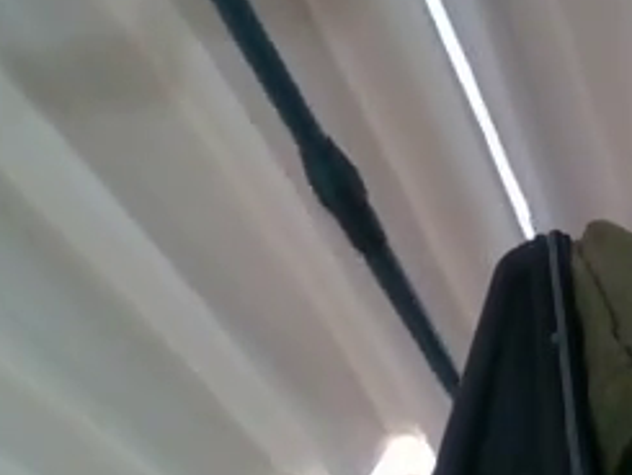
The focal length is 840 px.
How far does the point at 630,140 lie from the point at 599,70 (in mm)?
102

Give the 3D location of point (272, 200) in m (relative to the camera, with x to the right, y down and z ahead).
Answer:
(-0.042, -0.040, 0.942)

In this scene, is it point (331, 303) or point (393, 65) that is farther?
point (331, 303)

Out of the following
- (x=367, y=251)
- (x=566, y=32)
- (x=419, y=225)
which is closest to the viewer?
(x=367, y=251)

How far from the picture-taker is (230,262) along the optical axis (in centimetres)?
102.3

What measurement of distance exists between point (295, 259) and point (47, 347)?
32.6 centimetres

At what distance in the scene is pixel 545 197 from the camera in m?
0.956

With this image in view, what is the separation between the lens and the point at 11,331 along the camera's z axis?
107.8cm

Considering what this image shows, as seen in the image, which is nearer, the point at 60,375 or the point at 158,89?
the point at 158,89

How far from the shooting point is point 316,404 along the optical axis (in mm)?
1187

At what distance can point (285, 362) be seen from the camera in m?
1.119

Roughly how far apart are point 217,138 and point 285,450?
583mm

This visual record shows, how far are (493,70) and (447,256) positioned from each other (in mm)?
276

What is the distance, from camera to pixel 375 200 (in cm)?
97.0

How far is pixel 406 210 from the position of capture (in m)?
0.990

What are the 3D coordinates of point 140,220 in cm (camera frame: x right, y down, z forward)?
(-17.9, -1.6, 96.5)

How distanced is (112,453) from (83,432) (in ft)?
0.192

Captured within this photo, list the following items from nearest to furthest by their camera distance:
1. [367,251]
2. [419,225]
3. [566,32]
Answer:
[367,251]
[566,32]
[419,225]

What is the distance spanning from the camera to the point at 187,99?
870 millimetres

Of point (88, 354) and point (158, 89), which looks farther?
point (88, 354)

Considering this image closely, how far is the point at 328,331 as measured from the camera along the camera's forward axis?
1114 mm

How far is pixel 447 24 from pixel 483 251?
12.22 inches

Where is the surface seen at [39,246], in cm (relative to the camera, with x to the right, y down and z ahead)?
(-29.3, 1.2, 101.2)
